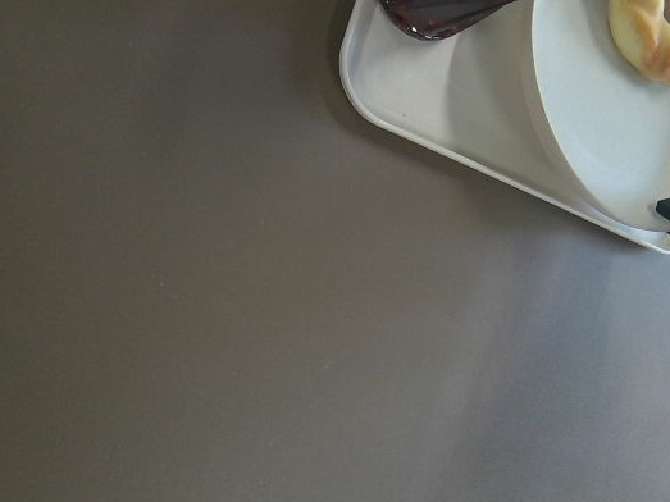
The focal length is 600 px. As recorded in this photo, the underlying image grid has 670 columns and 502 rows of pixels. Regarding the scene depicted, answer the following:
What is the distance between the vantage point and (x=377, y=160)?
34.3 cm

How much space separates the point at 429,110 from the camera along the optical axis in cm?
35.3

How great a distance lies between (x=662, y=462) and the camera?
1.482 ft

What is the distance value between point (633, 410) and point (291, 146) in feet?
1.063

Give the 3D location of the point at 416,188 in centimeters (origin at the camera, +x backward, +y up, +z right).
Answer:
(-35.4, 3.7, 4.9)

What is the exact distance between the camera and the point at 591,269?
41.1 cm

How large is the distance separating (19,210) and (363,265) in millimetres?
174

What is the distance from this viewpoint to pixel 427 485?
1.207 feet

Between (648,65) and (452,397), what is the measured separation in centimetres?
25.5

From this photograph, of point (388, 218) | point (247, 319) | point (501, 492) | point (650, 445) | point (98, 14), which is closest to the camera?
point (98, 14)

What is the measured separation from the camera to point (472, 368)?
0.377 m

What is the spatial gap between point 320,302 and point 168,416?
0.098 metres

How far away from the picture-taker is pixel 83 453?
291mm

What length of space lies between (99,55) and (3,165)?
6.6 cm

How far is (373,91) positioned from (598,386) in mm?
265

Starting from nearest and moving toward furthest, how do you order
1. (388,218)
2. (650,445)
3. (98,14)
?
(98,14)
(388,218)
(650,445)

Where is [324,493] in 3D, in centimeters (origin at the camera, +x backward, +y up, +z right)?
(-34.1, -13.9, -0.6)

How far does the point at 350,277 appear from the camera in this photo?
0.340m

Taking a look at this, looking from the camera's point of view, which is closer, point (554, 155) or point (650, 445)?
point (554, 155)

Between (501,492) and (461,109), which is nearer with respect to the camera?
(461,109)

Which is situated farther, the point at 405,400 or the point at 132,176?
the point at 405,400

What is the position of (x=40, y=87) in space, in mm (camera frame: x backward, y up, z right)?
(-276, 74, -133)

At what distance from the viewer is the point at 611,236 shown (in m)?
0.417
